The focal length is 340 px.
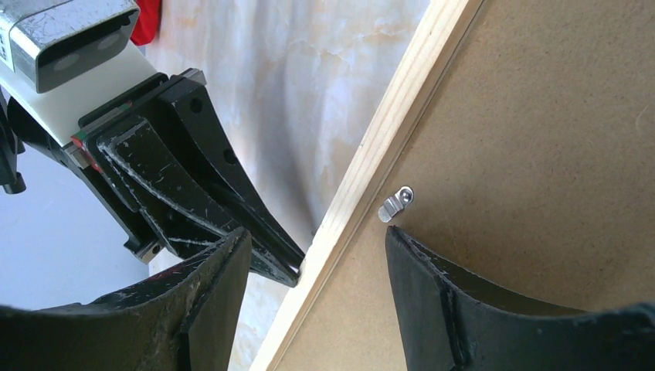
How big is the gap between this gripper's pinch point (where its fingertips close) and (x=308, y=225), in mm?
70

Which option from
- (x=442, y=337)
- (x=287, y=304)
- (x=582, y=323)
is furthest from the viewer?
(x=287, y=304)

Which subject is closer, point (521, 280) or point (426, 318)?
point (426, 318)

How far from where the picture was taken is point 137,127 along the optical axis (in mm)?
150

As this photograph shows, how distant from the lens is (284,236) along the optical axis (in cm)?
19.5

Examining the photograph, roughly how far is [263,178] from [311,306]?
0.104m

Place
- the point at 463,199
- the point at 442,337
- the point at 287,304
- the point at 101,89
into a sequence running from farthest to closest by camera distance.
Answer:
1. the point at 287,304
2. the point at 101,89
3. the point at 463,199
4. the point at 442,337

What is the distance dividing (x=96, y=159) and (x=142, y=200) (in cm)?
2.9

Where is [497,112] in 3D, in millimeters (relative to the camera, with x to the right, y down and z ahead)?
(62, -27, 121)

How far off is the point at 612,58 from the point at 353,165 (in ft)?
0.324

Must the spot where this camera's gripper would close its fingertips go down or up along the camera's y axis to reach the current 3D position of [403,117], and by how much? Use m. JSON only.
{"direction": "up", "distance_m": 0.049}

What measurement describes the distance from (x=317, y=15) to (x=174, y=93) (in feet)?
0.305

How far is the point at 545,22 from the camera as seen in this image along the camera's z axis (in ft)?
0.349

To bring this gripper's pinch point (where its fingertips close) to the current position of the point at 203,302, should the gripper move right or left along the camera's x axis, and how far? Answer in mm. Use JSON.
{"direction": "left", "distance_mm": 30}

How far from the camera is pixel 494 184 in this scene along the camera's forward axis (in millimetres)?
124

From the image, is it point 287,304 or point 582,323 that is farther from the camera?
point 287,304

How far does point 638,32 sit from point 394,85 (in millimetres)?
75

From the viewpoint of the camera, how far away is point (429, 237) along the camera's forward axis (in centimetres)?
14.7

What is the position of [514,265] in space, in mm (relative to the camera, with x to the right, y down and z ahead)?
(68, 28, 120)

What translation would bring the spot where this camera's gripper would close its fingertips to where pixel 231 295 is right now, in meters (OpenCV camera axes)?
(-0.030, 0.017, -0.032)

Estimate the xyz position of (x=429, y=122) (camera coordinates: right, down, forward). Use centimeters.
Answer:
(4.3, -2.8, 14.1)

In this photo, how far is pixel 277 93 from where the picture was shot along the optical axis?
233 millimetres

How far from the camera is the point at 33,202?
0.536 meters

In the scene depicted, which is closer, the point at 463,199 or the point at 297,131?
the point at 463,199

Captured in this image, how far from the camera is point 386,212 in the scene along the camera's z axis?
0.159m

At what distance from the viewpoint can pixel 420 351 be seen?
3.96 inches

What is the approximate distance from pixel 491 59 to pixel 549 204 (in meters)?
0.055
